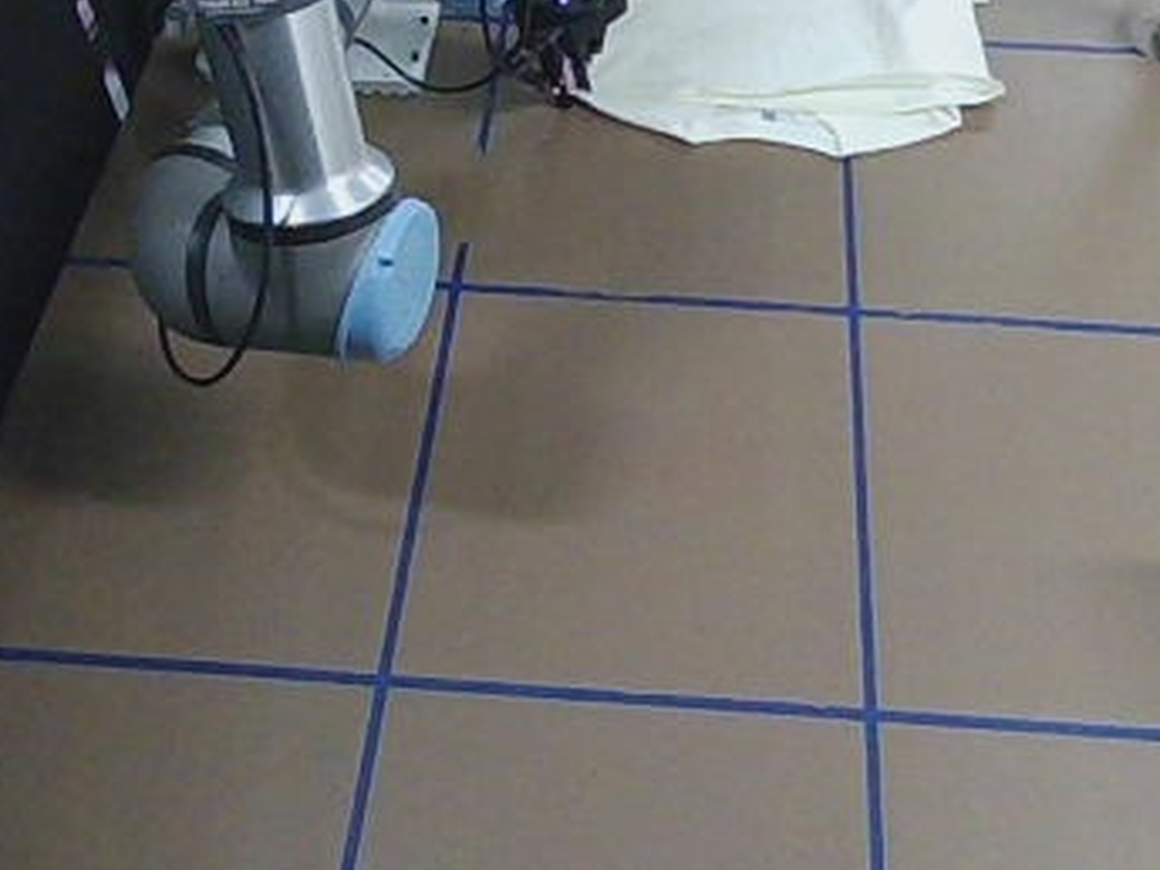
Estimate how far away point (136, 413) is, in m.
1.166
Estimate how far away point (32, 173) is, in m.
1.279
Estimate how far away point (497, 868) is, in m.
0.937
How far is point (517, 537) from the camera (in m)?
1.094
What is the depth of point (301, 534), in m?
1.093
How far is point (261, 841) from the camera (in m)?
0.951
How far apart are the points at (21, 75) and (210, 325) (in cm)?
54.2
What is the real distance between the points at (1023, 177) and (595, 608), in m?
0.672
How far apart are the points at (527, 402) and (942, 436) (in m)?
0.388
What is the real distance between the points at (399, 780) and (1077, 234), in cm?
85.3
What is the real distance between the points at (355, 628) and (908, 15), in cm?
92.4
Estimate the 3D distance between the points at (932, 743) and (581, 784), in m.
0.280
